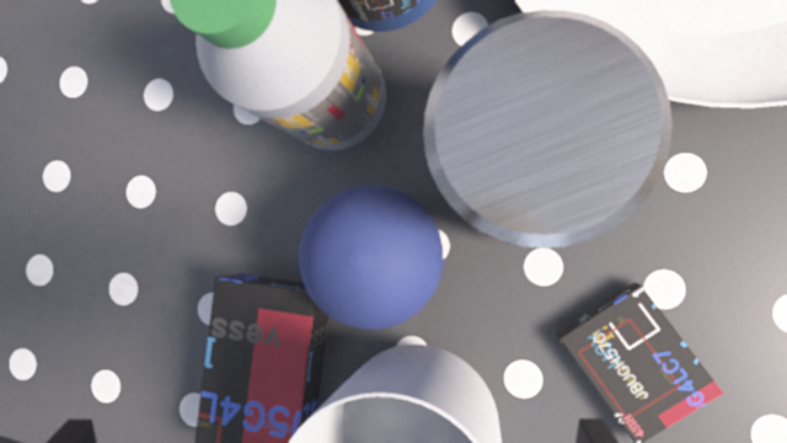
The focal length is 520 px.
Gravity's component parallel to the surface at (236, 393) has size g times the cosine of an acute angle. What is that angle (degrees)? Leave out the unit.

90

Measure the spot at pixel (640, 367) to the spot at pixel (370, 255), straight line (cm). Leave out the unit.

13.8

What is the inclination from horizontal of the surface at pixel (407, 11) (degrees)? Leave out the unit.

90

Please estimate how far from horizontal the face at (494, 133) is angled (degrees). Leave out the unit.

0

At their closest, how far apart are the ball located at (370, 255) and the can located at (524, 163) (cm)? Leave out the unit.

1.1

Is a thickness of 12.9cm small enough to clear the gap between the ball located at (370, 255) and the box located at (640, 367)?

no

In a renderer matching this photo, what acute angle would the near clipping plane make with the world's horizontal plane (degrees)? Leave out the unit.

10

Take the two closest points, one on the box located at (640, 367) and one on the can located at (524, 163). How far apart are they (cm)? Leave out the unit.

3.9

